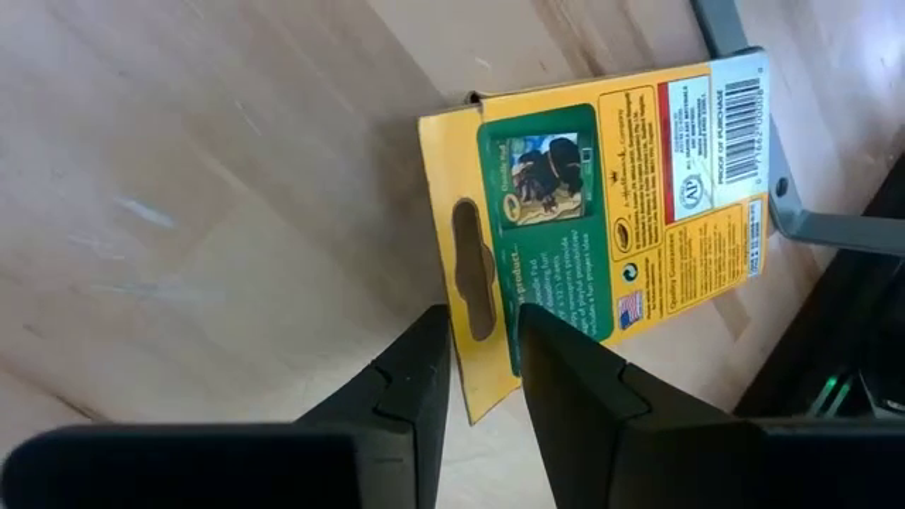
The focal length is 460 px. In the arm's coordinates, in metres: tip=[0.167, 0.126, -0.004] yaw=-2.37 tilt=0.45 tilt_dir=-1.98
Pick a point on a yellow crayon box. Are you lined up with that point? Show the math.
Yellow crayon box: pixel (608, 214)
Going straight down, the gripper lands at: (496, 331)
Gap right in the image ≈ 0.029 m
Gap up in the image ≈ 0.027 m
Image right, in the arm's axes = (cos(yaw), sin(yaw)) = (cos(-2.37), sin(-2.37)) = (-0.717, -0.697)
Image up, in the arm's axes = (-sin(yaw), cos(yaw)) = (0.697, -0.717)
Move = gap right × image right + gap up × image up = 0.029 × (-0.717, -0.697) + 0.027 × (0.697, -0.717) = (-0.002, -0.040) m
New position = tip + move = (0.167, 0.126) + (-0.002, -0.040) = (0.165, 0.086) m
Length of the move = √((-0.002)² + (-0.040)²) = 0.040 m
Lined up (within 0.02 m)? 0.040 ≥ 0.02, so no
